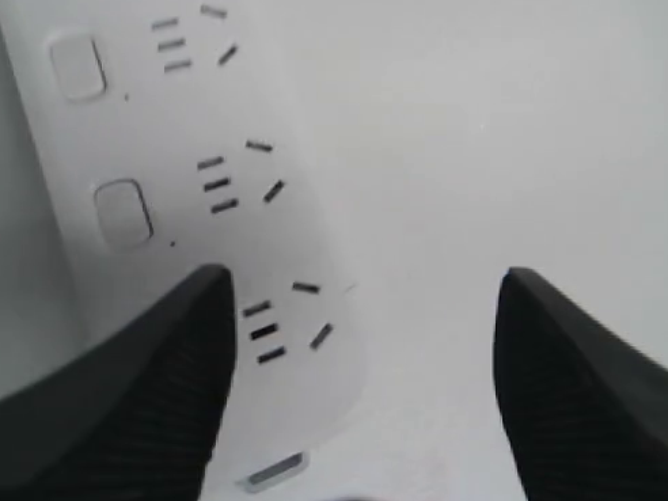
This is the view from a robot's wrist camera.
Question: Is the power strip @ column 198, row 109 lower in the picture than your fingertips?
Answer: no

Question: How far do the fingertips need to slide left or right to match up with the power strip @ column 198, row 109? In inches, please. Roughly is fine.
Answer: left by 2

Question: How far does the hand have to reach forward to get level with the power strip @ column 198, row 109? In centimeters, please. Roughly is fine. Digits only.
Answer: 8

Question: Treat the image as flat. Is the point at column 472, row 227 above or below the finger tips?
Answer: above

